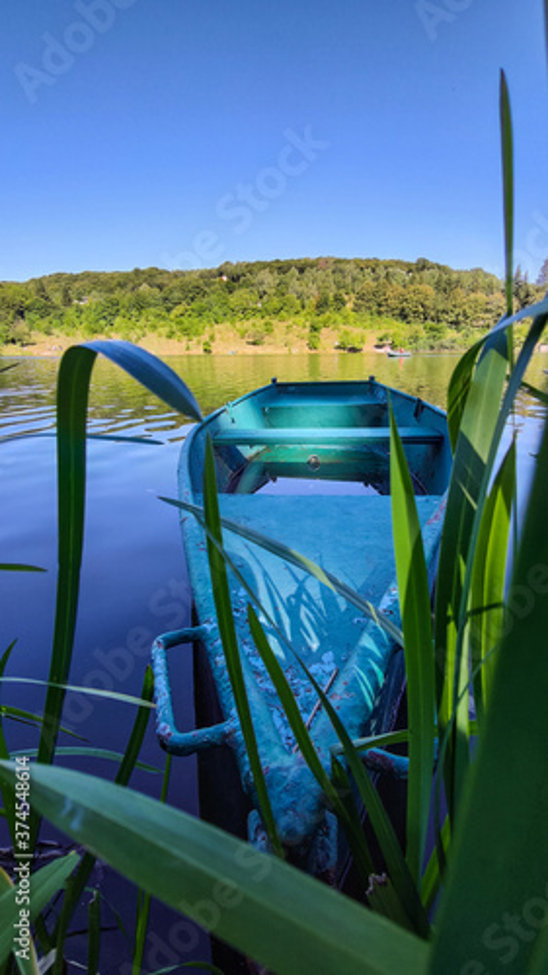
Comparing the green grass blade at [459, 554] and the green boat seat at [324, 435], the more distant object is the green boat seat.
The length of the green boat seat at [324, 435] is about 1.2 m.
